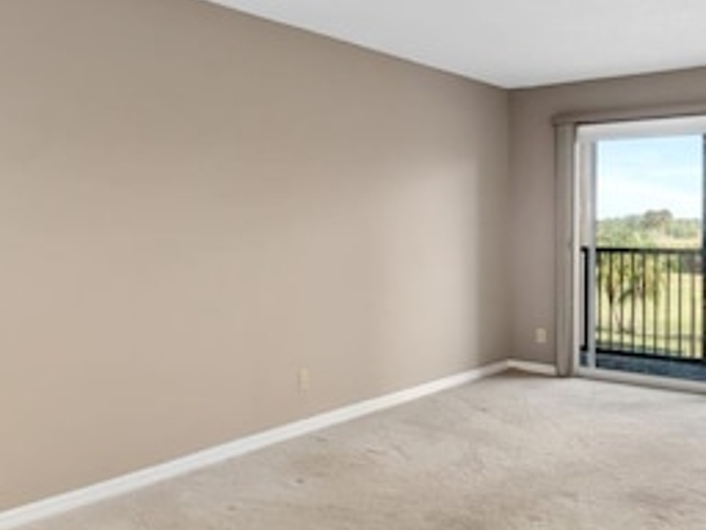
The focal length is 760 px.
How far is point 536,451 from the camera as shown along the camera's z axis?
4.33 metres

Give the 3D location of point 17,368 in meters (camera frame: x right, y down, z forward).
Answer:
(-1.39, 0.42, 2.98)

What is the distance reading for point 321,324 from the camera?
4627 millimetres

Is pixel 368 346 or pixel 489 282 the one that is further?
pixel 489 282

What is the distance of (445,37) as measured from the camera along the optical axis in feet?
15.5

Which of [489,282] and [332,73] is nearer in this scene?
[332,73]

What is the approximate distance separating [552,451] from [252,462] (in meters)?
1.62

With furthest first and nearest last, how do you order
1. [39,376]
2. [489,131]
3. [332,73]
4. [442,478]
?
1. [489,131]
2. [332,73]
3. [442,478]
4. [39,376]

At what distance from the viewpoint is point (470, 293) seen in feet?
20.0

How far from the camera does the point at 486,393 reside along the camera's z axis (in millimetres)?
5679

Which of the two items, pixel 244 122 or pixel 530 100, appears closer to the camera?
pixel 244 122

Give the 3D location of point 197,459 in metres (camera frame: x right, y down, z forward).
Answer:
(-0.81, 0.98, 3.81)

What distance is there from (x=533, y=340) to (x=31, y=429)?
14.7ft

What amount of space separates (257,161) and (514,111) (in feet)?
10.4

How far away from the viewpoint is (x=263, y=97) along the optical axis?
4165 millimetres

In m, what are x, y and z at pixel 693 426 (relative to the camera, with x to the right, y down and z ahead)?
(1.99, 0.95, 4.98)

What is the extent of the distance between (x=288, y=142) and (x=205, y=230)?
2.72ft

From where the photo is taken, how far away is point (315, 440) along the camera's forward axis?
437 cm

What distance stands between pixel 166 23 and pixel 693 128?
4.02m

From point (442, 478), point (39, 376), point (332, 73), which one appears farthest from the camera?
point (332, 73)

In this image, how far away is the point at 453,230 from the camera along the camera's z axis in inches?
232

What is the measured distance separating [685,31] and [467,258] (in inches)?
84.7

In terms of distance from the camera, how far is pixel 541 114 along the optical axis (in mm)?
6465
